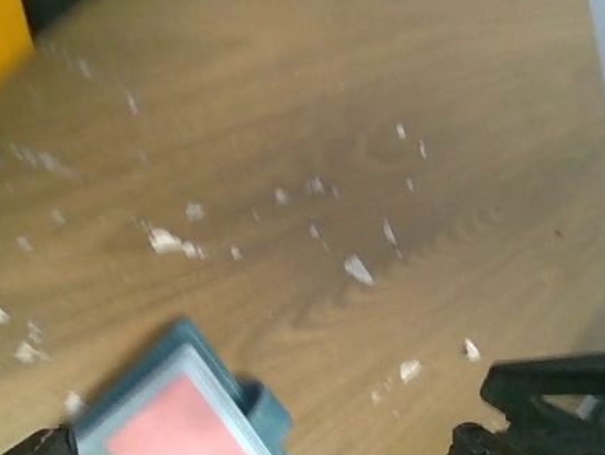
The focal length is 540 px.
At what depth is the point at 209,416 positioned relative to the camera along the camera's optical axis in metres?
0.199

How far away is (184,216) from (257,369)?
0.076 m

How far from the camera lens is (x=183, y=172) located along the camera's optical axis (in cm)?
22.2

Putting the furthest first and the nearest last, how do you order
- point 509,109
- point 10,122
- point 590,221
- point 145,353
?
point 590,221 > point 509,109 > point 145,353 > point 10,122

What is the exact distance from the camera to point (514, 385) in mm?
171

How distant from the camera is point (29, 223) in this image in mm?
177

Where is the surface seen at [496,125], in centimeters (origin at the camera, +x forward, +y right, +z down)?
(40.7, 13.8, -7.3)

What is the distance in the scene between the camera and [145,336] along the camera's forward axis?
202 mm

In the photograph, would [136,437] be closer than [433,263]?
Yes

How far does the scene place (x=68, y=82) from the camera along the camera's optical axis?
192mm

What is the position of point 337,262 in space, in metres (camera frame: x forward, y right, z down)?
(0.280, 0.018, 0.018)

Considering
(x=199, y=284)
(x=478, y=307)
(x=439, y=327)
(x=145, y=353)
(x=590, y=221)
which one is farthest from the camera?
(x=590, y=221)

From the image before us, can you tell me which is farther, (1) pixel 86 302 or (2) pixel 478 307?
(2) pixel 478 307

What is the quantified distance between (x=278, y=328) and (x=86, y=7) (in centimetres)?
15.4

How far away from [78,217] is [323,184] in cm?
12.8

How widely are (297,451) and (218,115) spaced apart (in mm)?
158

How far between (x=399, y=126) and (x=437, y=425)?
18.0cm

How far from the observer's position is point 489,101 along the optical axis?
15.90 inches

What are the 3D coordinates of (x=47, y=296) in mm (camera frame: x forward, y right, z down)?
(179, -88, 24)

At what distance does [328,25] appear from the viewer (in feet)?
0.958

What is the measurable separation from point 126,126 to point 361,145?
0.137m

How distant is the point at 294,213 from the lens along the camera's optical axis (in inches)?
10.34

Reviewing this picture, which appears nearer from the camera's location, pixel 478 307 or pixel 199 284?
pixel 199 284
